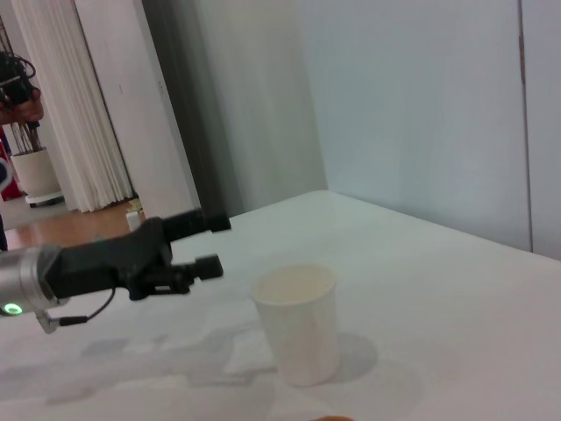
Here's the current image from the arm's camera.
<question>How far off is pixel (x=57, y=37) from whoever took this picture (cm)?</question>
<answer>286.4 cm.</answer>
<question>How far off is the cup @ (x=298, y=324) from whoever took this picture (cm)?</question>
<answer>40.3 cm.</answer>
<question>How far off is pixel (x=487, y=274) from whoever took this picture (cm)?</question>
<answer>54.1 cm.</answer>
<question>How far off is pixel (x=448, y=150) from whoever took this picture (cm)?</question>
<answer>62.2 cm.</answer>
<question>How far off is pixel (x=289, y=270) from whoever took this picture (cm)?</question>
<answer>45.0 cm.</answer>
<question>How far off is pixel (x=198, y=388) from whoever took this picture (cm)?</question>
<answer>45.0 cm.</answer>
<question>depth from camera for pixel (x=56, y=312)
I need it in cm.</question>
<answer>63.9 cm.</answer>
<question>the depth at pixel (x=25, y=46) (cm)?</question>
<answer>282.6 cm.</answer>
